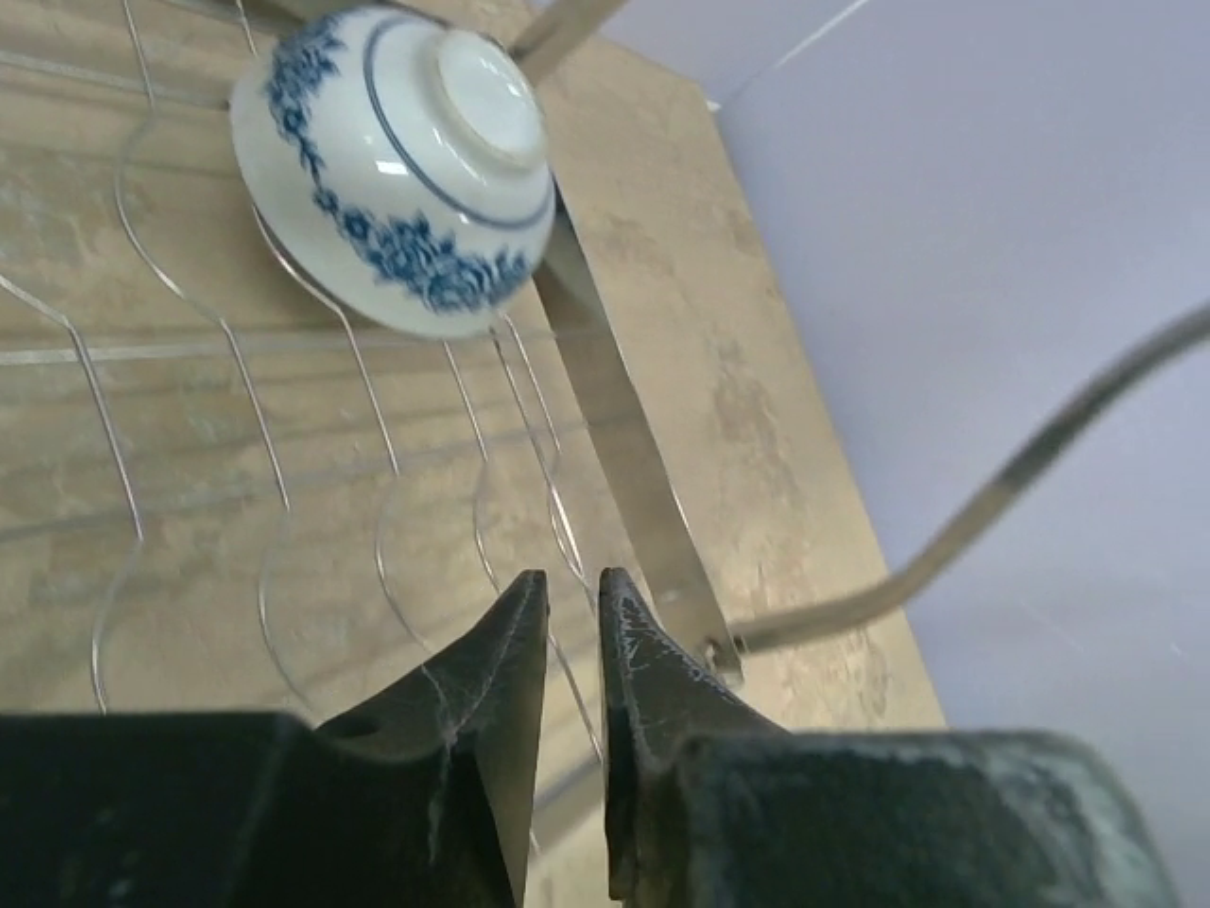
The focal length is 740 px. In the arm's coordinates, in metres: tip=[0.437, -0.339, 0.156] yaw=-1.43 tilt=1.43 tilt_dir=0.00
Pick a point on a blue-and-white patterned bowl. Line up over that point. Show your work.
Blue-and-white patterned bowl: at (388, 131)
Spot straight below the gripper: (276, 697)
Error right in the picture ≈ -0.045 m (as if seen from straight overhead; perspective puts the point's pixel right of the landing spot)
Error up in the picture ≈ 0.138 m
Picture right, in the arm's axes = (cos(yaw), sin(yaw)) = (cos(-1.43), sin(-1.43)) = (0.140, -0.990)
Picture up, in the arm's axes = (-sin(yaw), cos(yaw)) = (0.990, 0.140)
Move = error right × picture right + error up × picture up = -0.045 × (0.140, -0.990) + 0.138 × (0.990, 0.140) = (0.130, 0.064) m
Target = tip + move = (0.437, -0.339) + (0.130, 0.064) = (0.567, -0.275) m
Length of the move = √(0.130² + 0.064²) = 0.145 m
Lined up already (within 0.02 m)? 0.145 ≥ 0.02, so no
